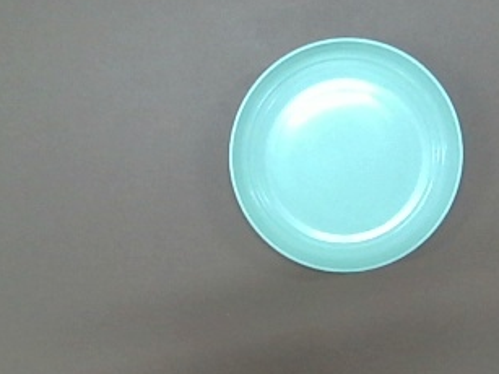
Find the true width of the green plate at (x=348, y=132). Around 19.6 cm.
What distance separates the green plate at (x=348, y=132) from the camera? Around 54.3 cm.
